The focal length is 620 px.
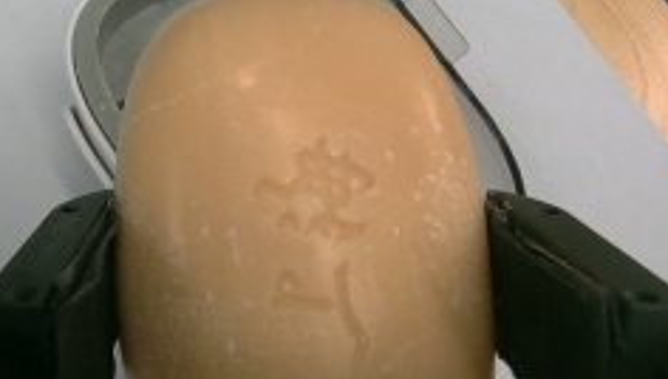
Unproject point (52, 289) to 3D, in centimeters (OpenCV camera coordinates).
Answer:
(-3.2, 1.1, 6.7)

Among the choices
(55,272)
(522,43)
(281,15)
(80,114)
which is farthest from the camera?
(522,43)

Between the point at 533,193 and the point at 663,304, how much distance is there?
0.510ft

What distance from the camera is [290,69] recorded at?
0.09 m

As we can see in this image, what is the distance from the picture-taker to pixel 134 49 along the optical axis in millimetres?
164

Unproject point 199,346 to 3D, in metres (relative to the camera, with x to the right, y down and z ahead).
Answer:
(-0.017, 0.020, 0.075)

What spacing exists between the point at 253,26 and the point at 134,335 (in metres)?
0.05

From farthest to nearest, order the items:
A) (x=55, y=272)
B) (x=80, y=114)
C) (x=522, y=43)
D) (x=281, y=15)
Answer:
(x=522, y=43) > (x=80, y=114) > (x=281, y=15) > (x=55, y=272)

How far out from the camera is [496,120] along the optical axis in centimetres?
23.0

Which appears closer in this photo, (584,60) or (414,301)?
(414,301)

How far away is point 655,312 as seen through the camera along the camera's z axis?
0.07 metres

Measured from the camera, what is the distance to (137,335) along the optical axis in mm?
81

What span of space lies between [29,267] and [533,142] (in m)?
0.19

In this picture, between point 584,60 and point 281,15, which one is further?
point 584,60

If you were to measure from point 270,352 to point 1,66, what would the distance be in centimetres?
16.7

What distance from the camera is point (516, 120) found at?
0.23 m

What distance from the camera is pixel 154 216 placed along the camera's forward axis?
0.265 feet

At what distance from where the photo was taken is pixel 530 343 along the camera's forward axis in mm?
86

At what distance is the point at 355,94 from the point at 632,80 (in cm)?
22.6

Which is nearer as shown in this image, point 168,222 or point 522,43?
point 168,222

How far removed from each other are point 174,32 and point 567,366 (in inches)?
2.77

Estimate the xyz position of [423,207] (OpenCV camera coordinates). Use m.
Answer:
(0.012, 0.002, 0.084)

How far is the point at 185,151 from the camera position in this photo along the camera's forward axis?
0.08 meters
